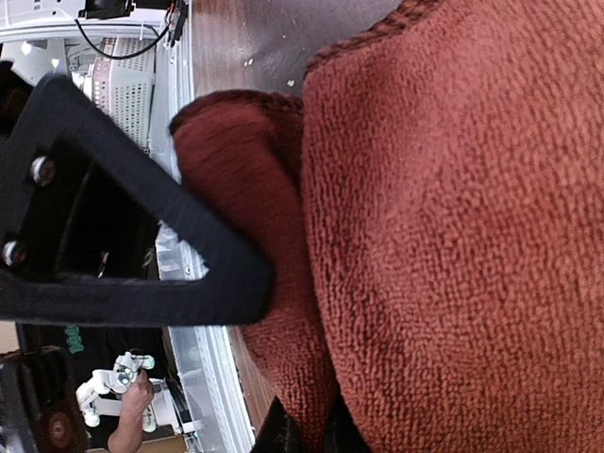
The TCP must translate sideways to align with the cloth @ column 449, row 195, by 0.9 inches to the right.
